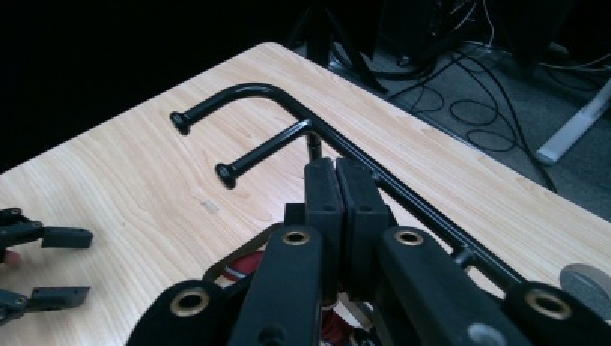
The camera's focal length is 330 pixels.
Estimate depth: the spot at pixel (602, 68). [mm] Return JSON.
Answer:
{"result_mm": 1408}
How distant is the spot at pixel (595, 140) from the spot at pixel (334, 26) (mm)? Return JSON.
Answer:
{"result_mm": 1114}
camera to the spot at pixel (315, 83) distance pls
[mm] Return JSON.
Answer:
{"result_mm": 493}
